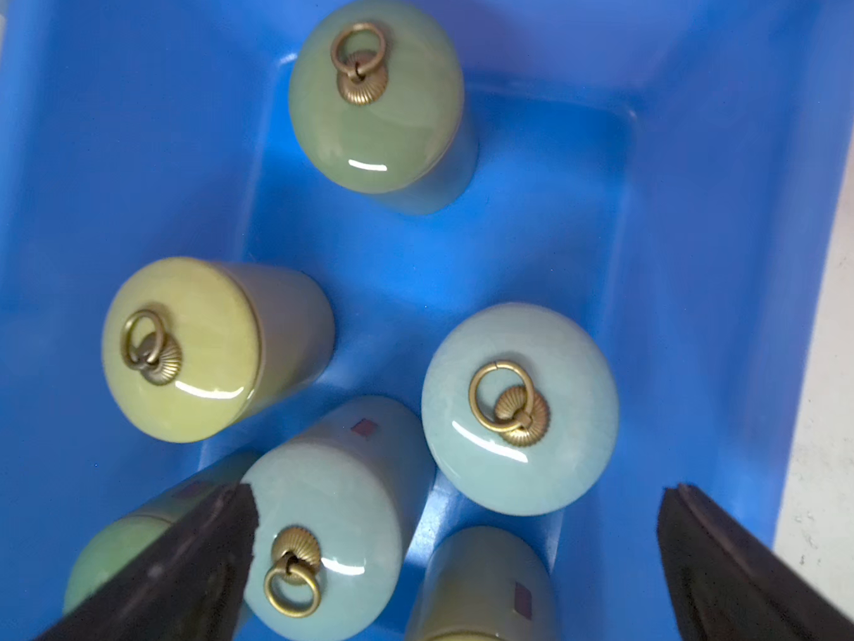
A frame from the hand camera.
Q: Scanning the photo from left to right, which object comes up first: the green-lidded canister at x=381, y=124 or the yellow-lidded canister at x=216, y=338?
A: the yellow-lidded canister
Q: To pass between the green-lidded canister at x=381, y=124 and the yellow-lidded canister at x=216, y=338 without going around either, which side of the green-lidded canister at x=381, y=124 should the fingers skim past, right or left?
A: left
